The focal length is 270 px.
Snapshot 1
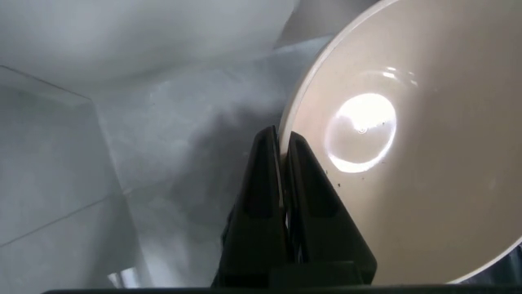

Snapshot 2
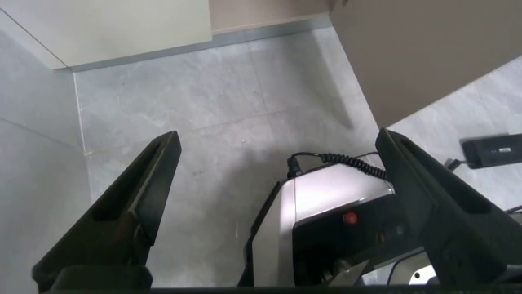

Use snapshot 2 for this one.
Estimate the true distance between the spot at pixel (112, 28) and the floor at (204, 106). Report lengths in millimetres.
It's about 321 mm.
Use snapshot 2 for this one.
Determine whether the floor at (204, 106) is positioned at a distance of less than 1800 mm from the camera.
Yes
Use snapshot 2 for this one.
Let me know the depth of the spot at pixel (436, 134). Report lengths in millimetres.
Somewhere near 923 mm.
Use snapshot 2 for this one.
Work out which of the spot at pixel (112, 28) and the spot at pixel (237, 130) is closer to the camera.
The spot at pixel (112, 28), I think.
